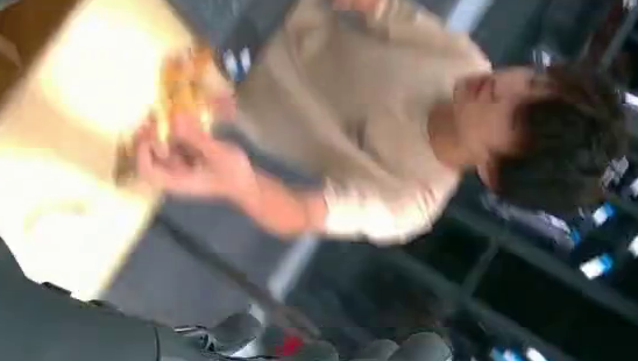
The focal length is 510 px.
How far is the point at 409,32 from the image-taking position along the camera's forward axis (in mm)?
875

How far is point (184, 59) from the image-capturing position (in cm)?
65.5

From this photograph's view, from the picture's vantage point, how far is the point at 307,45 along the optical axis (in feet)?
2.959

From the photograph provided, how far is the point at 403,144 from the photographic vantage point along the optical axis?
33.99 inches

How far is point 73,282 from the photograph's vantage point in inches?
26.64

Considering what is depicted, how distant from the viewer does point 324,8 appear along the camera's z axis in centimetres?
90.7

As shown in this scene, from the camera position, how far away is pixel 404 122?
0.861 m

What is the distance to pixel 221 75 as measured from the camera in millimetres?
746
